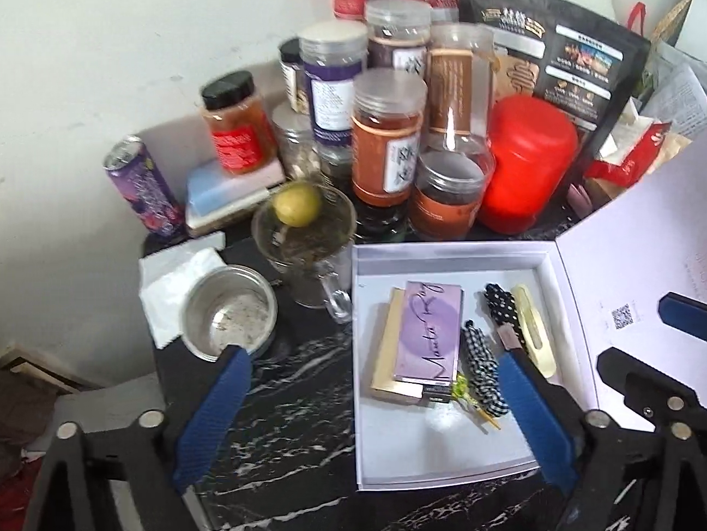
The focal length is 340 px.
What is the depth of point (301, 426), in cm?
28.3
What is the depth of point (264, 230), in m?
0.285
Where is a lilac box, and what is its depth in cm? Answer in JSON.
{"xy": [428, 342], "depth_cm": 26.7}
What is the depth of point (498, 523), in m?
0.226
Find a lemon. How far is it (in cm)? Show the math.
Pixel: (298, 202)
Edges: (288, 185), (308, 225)
Apparent size = √((308 − 288)² + (225 − 185)²) = 45 px
Real size ≈ 5.0 cm
Distance from the camera = focal length × real size / apparent size = 340 × 5.0 / 45 = 37.8 cm
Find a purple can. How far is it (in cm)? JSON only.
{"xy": [128, 162], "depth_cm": 27.8}
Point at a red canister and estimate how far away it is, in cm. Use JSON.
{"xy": [531, 138], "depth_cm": 28.4}
